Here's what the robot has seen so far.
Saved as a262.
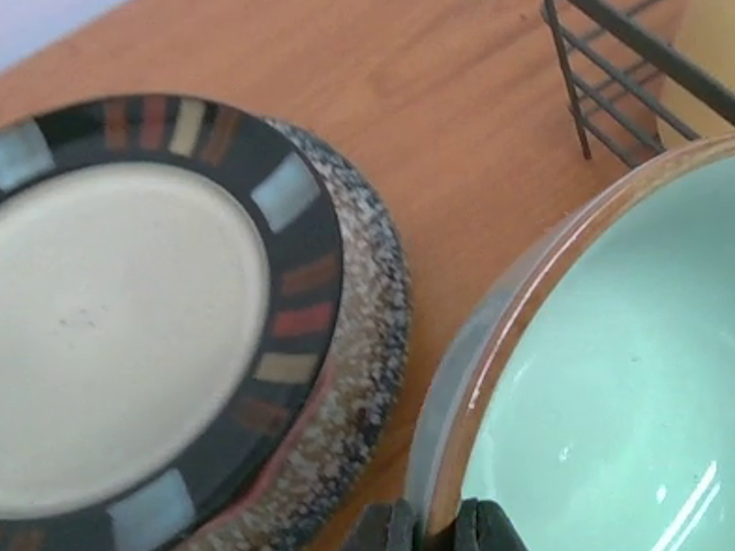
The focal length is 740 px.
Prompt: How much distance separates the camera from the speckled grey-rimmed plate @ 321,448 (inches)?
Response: Somewhere near 11.4 inches.

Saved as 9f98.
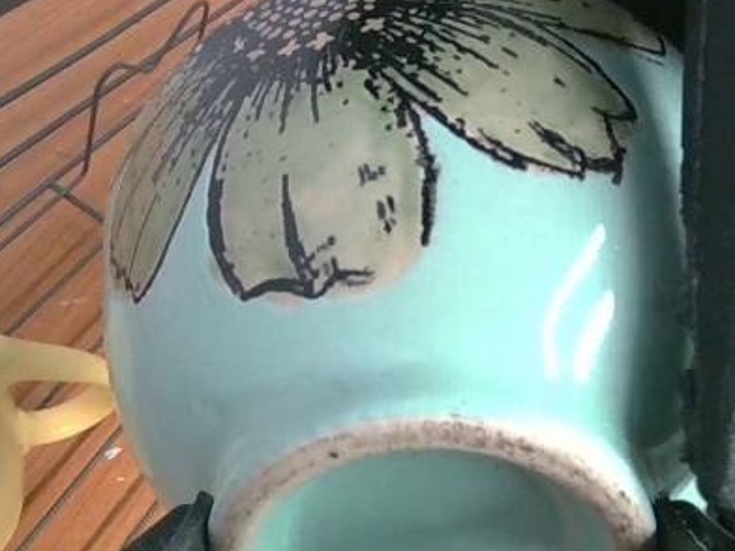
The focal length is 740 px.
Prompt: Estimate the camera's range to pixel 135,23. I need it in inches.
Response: I'd say 18.2 inches.

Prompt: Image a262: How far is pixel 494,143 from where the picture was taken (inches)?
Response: 14.8 inches, roughly.

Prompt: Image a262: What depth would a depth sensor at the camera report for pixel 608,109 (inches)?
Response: The depth is 12.5 inches.

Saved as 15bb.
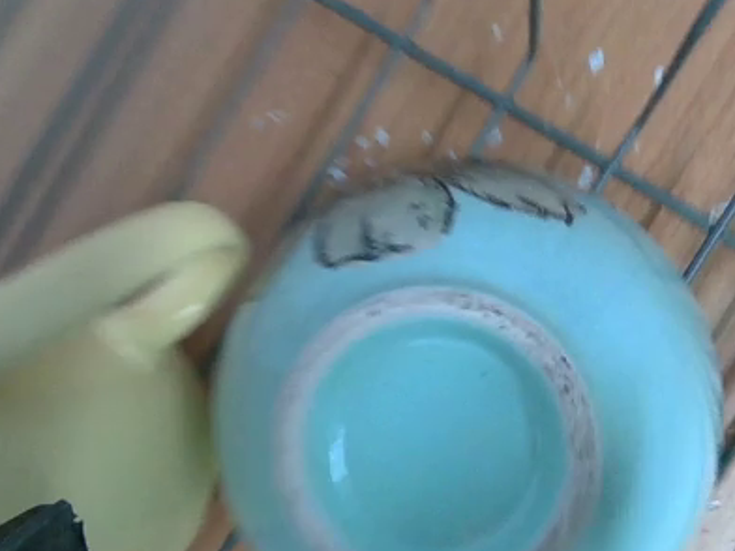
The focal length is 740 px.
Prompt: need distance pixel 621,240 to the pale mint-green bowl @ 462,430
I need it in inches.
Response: That's roughly 2.1 inches.

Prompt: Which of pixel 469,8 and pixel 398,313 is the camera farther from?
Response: It's pixel 469,8.

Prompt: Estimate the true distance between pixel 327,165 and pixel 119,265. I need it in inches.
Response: My estimate is 3.5 inches.

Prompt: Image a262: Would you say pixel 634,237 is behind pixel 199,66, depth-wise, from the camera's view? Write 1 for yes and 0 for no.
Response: 0

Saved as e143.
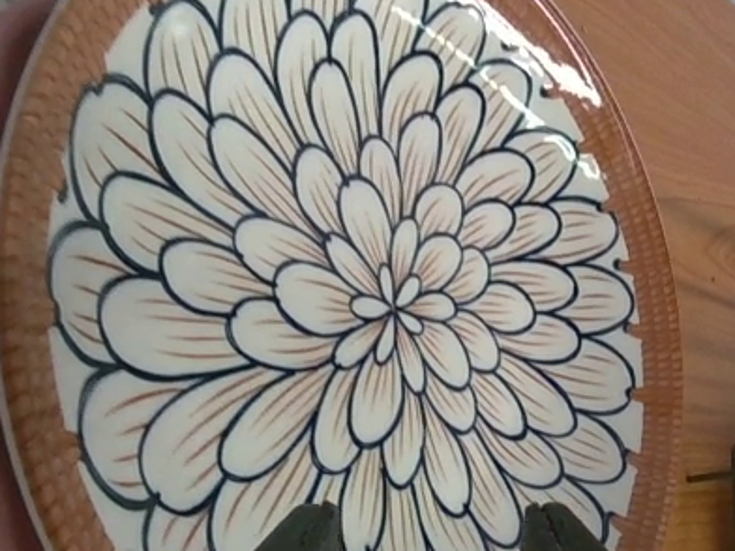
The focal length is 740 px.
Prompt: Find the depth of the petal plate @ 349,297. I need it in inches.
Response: Somewhere near 7.4 inches.

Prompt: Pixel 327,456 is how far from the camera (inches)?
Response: It's 6.8 inches away.

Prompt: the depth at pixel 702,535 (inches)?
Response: 13.2 inches.

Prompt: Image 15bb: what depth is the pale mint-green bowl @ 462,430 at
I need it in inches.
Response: 4.7 inches, roughly.

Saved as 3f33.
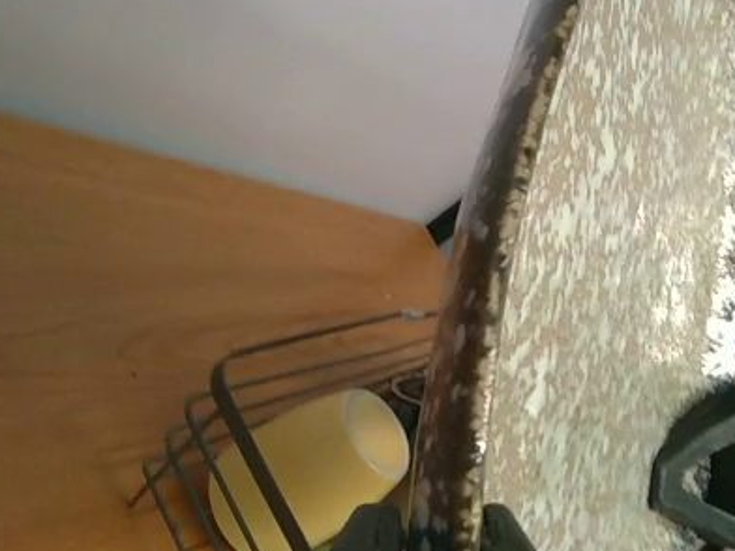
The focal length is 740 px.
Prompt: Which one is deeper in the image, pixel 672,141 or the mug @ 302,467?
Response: I think the mug @ 302,467.

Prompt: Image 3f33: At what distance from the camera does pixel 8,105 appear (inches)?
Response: Pixel 8,105 sits about 21.5 inches away.

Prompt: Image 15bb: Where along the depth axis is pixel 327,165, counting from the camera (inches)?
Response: It's roughly 8.3 inches from the lens.

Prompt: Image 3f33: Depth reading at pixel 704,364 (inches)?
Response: It's about 10.9 inches away.

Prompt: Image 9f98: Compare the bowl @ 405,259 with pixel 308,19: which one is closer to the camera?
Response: the bowl @ 405,259

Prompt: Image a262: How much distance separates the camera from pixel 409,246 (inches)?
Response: About 13.8 inches.

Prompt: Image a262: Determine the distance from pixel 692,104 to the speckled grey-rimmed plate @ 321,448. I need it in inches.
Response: I get 7.9 inches.

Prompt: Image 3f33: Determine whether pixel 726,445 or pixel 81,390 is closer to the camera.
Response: The closer one is pixel 726,445.

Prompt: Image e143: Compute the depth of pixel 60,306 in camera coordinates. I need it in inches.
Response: Maybe 5.1 inches.

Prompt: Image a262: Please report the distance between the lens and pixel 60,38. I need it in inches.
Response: I'd say 20.2 inches.

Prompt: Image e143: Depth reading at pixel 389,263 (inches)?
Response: 7.7 inches, roughly.

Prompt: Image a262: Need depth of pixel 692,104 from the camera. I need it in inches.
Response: Around 11.2 inches.

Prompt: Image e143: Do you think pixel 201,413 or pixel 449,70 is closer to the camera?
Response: Looks like pixel 201,413.

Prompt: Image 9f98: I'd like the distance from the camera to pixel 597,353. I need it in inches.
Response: I'd say 3.2 inches.

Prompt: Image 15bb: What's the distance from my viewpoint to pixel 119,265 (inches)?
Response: I'd say 5.2 inches.

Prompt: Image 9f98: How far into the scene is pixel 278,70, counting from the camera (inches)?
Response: Its depth is about 3.8 inches.

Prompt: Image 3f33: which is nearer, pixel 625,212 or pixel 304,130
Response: The nearer one is pixel 625,212.

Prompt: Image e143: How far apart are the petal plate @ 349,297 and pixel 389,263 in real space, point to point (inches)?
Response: I'd say 0.7 inches.

